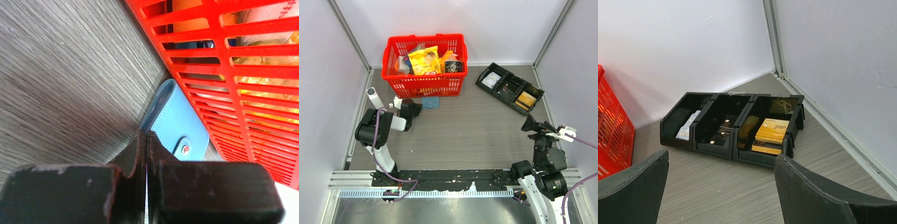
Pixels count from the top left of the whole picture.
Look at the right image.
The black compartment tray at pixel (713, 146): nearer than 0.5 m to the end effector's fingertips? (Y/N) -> Y
